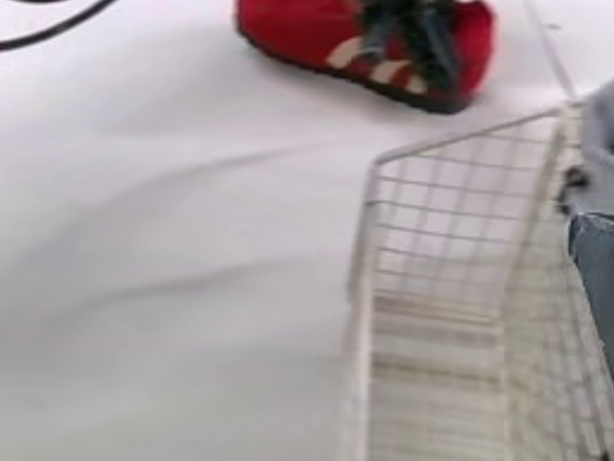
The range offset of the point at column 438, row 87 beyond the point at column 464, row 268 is 0.088 m.
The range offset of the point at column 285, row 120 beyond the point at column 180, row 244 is 0.075 m.
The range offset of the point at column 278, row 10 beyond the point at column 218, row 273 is 0.114 m.
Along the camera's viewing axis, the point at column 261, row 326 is 0.409 m out.
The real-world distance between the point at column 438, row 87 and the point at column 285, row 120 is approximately 0.087 m.
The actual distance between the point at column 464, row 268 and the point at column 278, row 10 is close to 0.201 m.
